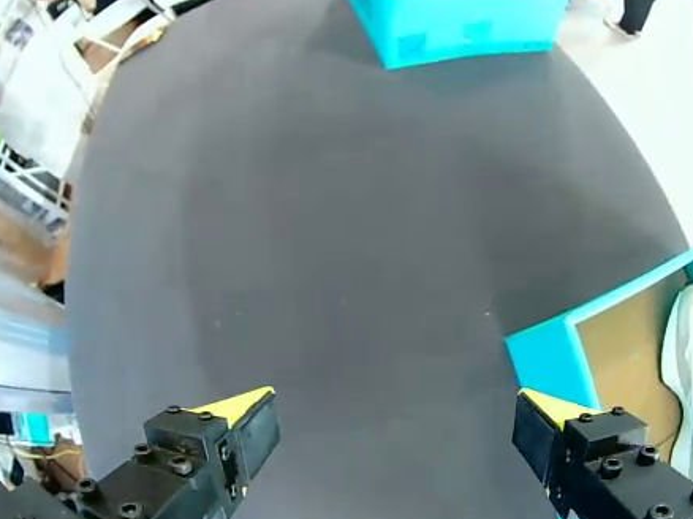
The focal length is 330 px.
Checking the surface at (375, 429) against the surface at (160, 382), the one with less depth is the surface at (375, 429).
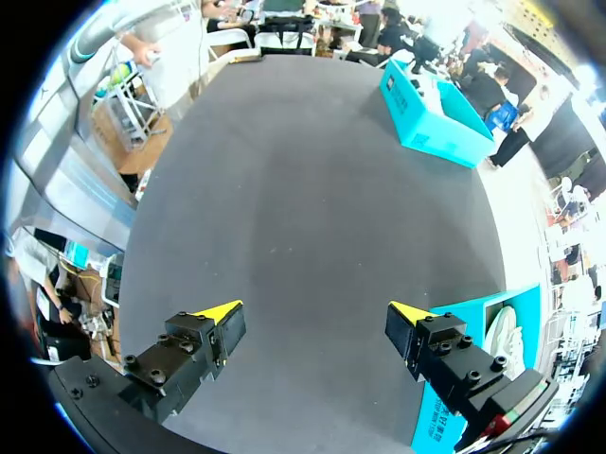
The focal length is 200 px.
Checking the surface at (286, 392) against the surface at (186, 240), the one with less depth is the surface at (286, 392).
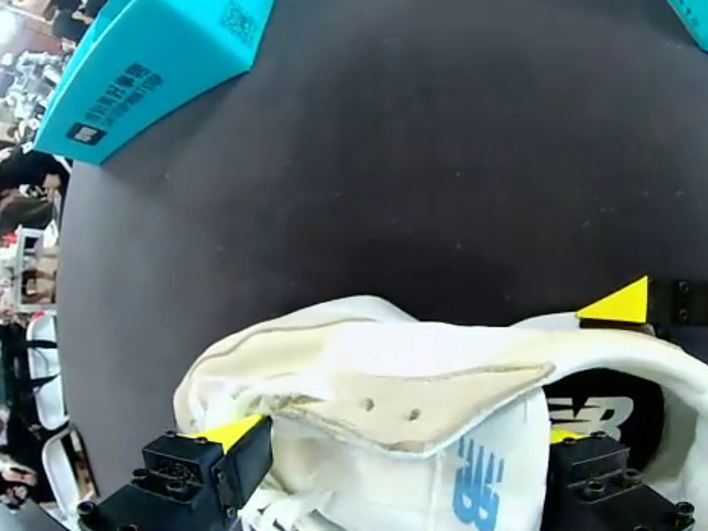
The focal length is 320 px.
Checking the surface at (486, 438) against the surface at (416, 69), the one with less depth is the surface at (486, 438).
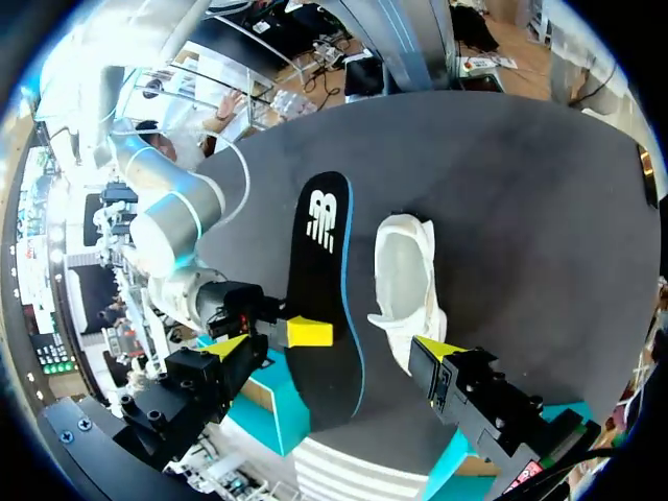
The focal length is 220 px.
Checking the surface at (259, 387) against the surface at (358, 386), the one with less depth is the surface at (358, 386).
